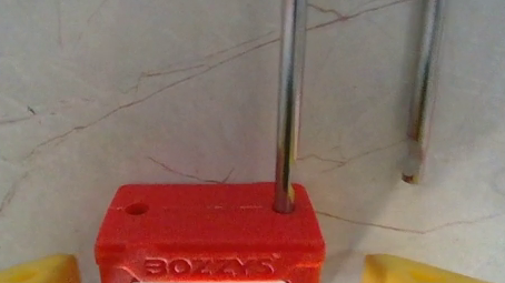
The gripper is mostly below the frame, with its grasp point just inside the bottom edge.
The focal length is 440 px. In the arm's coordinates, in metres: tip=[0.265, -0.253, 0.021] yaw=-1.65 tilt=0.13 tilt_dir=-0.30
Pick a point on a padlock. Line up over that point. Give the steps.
Padlock: pixel (209, 268)
Spot straight below the gripper: (220, 279)
Offset right in the image ≈ -0.002 m
Offset up in the image ≈ 0.015 m
Image right, in the arm's axes = (cos(yaw), sin(yaw)) = (cos(-1.65), sin(-1.65)) = (-0.079, -0.997)
Image up, in the arm's axes = (-sin(yaw), cos(yaw)) = (0.997, -0.079)
Move = offset right * image right + offset up * image up = -0.002 * (-0.079, -0.997) + 0.015 * (0.997, -0.079) = (0.015, 0.001) m
Goal = tip + move = (0.265, -0.253) + (0.015, 0.001) = (0.280, -0.252) m
Distance to move = sqrt(0.015^2 + 0.001^2) = 0.015 m
Already lined up (within 0.02 m)? 0.015 < 0.02, so yes
